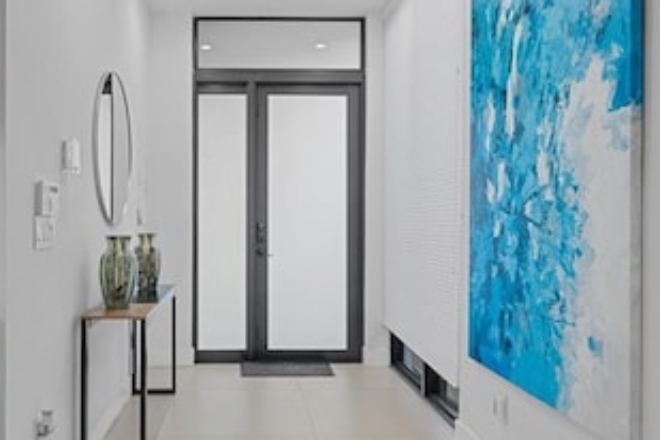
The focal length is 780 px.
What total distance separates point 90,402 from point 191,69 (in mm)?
3187

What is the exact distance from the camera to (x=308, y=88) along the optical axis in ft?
20.8

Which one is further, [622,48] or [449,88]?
[449,88]

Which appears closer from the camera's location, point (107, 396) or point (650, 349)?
point (650, 349)

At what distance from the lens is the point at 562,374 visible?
2.65 metres

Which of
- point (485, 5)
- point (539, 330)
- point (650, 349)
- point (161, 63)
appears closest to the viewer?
point (650, 349)

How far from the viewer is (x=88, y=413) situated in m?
3.58

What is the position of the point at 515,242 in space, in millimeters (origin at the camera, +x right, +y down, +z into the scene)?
(703, 87, 3098)

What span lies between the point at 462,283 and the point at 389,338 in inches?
96.2

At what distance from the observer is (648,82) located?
2.24m

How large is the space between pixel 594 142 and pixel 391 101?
11.6 feet

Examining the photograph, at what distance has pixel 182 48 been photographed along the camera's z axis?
613 centimetres

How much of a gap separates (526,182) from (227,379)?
10.8ft

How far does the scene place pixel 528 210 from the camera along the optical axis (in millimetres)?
2980

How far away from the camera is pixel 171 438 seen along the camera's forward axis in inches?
159

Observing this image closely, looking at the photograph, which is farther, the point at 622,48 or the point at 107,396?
the point at 107,396

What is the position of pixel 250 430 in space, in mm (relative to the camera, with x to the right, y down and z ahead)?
(-438, 1152, 4254)

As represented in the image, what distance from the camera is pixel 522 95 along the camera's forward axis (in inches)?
120

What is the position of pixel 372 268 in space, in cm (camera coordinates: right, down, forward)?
(33, 38, 629)

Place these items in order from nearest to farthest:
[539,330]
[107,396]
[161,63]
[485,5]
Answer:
[539,330] < [485,5] < [107,396] < [161,63]

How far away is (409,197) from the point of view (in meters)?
5.25

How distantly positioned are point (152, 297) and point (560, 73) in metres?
2.55

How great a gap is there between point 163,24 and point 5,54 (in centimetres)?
385
